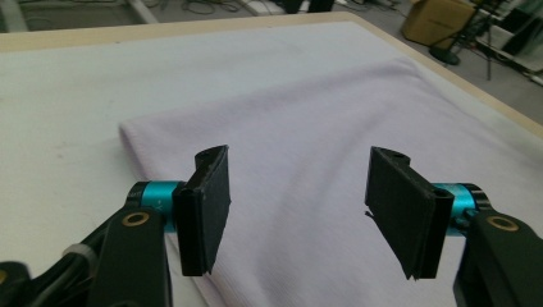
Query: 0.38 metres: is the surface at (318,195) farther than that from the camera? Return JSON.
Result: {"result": false}
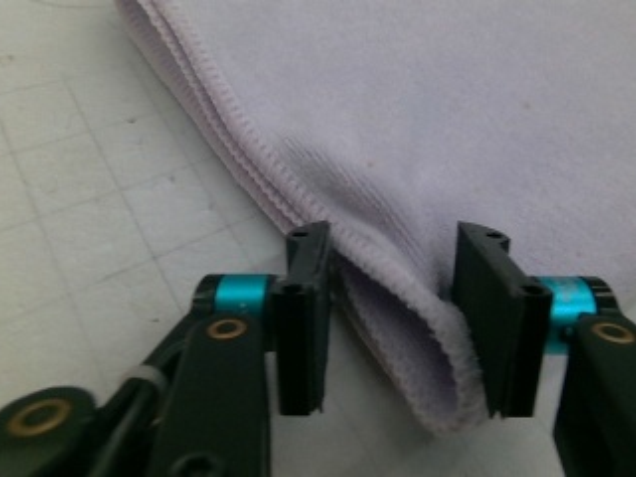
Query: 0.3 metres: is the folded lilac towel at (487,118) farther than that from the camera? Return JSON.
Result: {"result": false}
